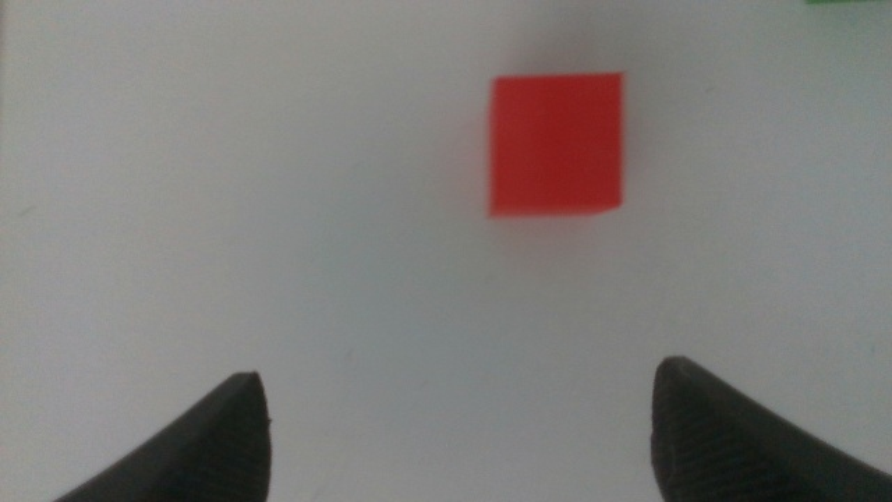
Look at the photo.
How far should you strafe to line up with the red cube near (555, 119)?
3.6 cm to the right, roughly.
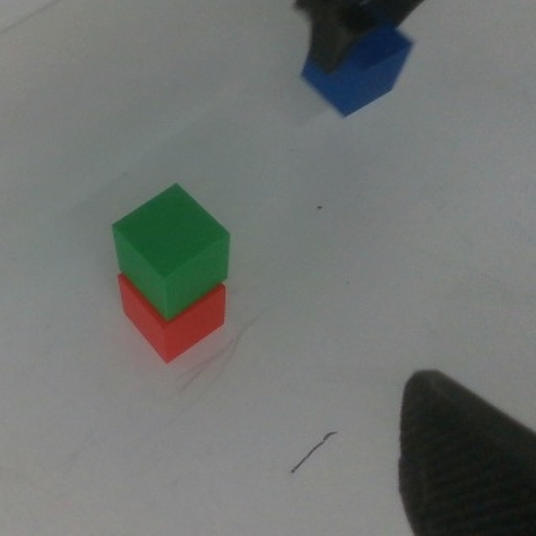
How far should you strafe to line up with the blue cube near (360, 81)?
12.7 cm to the right, roughly.
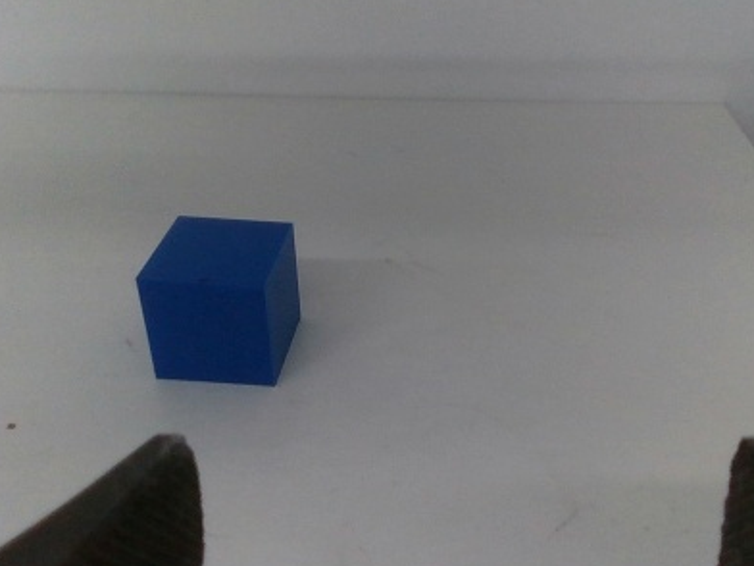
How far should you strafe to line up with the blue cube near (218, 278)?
8.5 cm to the left, roughly.
